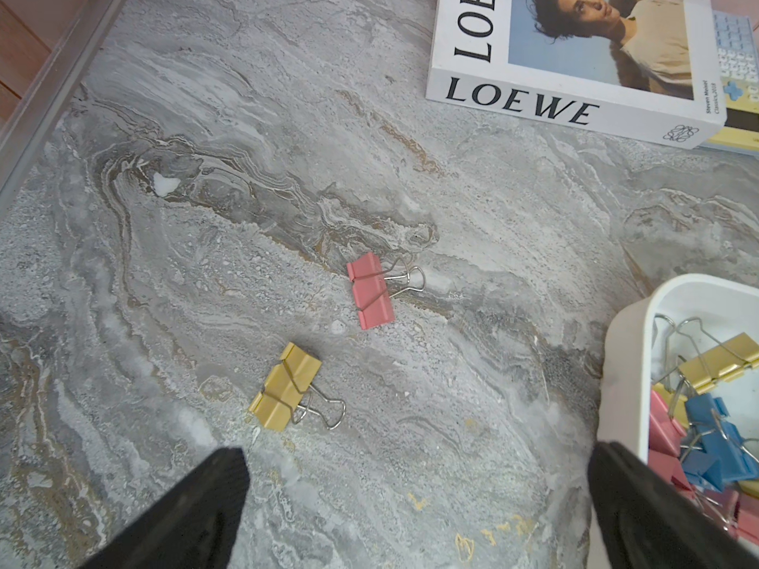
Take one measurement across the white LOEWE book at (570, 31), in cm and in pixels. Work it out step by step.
Physical size ≈ 26.4 cm
Edge pixels: (437, 6), (718, 60)
Apparent size = √((718 - 437)² + (60 - 6)²) = 286 px
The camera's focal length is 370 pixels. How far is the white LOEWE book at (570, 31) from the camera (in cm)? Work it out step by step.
Depth = focal length · physical size / apparent size = 370 · 26.4 / 286 = 34.2 cm
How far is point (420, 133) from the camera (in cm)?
33.2
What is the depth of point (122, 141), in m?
0.300
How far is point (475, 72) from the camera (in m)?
0.308
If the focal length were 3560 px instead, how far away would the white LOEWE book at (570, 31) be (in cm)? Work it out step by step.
Depth = focal length · physical size / apparent size = 3560 · 26.4 / 286 = 328.6 cm
